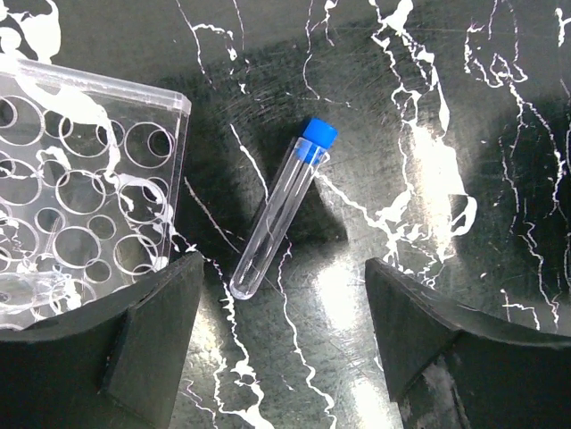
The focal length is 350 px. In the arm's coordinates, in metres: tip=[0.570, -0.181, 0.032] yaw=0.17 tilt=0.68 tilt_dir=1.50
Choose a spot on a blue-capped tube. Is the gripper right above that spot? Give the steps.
Blue-capped tube: at (278, 214)
Where the gripper would land: (276, 252)
Offset right in the picture ≈ 0.000 m
Offset up in the picture ≈ 0.018 m
Picture right, in the arm's axes = (cos(yaw), sin(yaw)) = (cos(0.17), sin(0.17)) = (0.986, 0.169)
Picture up, in the arm's axes = (-sin(yaw), cos(yaw)) = (-0.169, 0.986)
Move = offset right · picture right + offset up · picture up = 0.000 · (0.986, 0.169) + 0.018 · (-0.169, 0.986) = (-0.003, 0.018) m
Target = tip + move = (0.570, -0.181) + (-0.003, 0.018) = (0.567, -0.163) m
Distance to move = √((-0.003)² + 0.018²) = 0.018 m
Lined up (within 0.02 m)? 0.018 < 0.02, so yes
